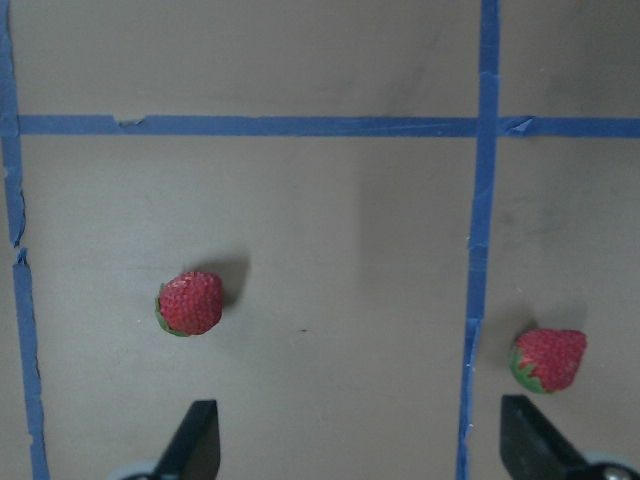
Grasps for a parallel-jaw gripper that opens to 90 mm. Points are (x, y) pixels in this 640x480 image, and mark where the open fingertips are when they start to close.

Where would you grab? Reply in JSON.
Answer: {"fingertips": [[155, 263], [234, 333]]}

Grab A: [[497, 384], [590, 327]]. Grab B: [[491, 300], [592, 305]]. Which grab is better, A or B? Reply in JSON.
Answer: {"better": "A", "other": "slips"}

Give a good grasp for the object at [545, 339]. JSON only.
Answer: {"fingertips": [[497, 390], [581, 305]]}

